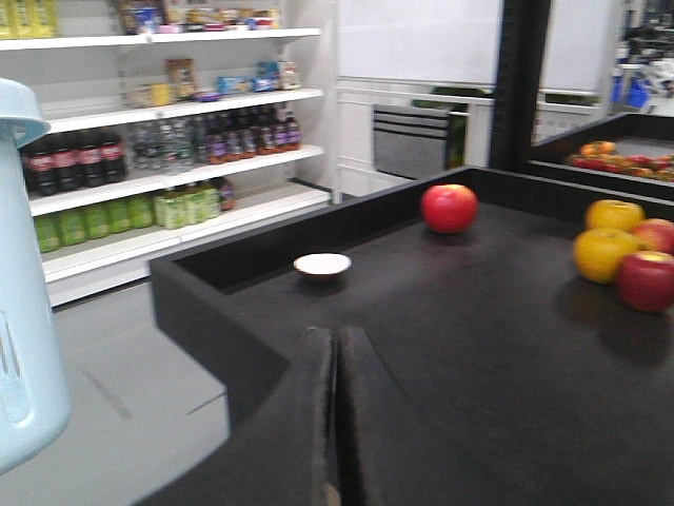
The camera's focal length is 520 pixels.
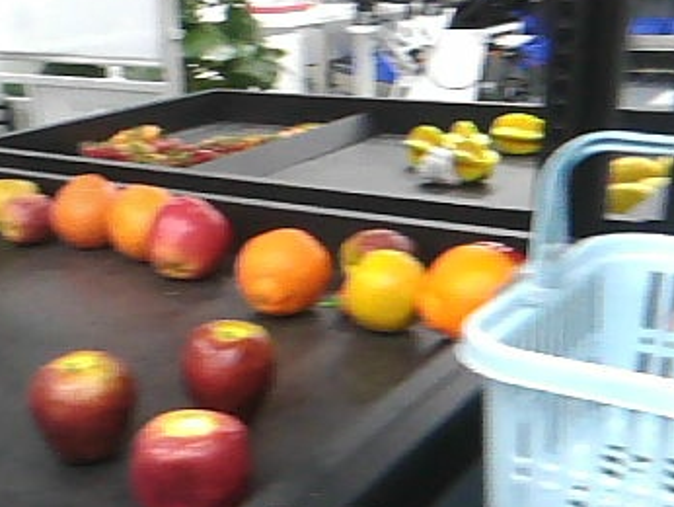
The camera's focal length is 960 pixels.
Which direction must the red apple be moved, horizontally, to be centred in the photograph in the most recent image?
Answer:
right
